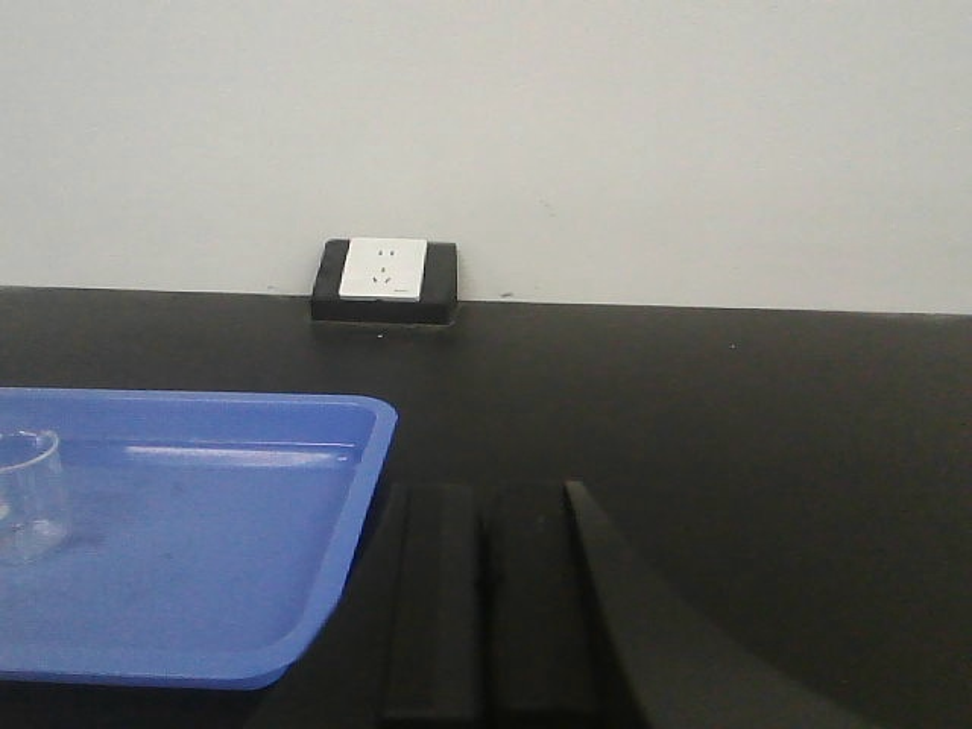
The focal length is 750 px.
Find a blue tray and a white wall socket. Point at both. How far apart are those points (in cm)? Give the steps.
Blue tray: at (198, 573), depth ≈ 39.8 cm
White wall socket: at (383, 266), depth ≈ 80.5 cm
Offset in the image plane ≈ 20.5 cm
Depth offset = 80.5 - 39.8 = 40.7 cm
Total distance = √(offset in the image plane² + depth offset²) = √(20.5² + 40.7²) = 45.6 cm
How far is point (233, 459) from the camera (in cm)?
51.0
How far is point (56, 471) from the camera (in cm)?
41.9
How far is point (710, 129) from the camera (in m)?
0.788
